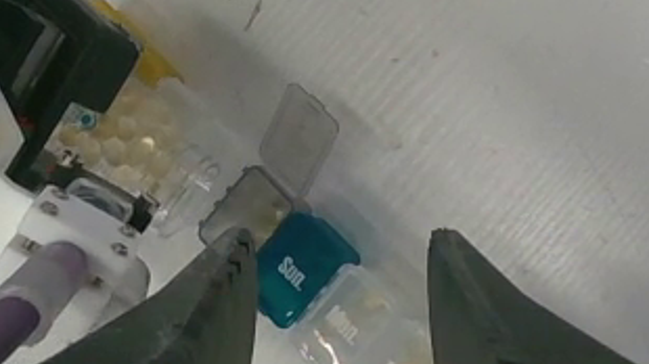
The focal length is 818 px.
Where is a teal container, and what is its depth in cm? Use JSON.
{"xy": [306, 266], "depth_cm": 30.8}
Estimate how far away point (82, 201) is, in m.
0.155
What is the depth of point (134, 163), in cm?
29.4
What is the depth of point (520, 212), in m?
0.305
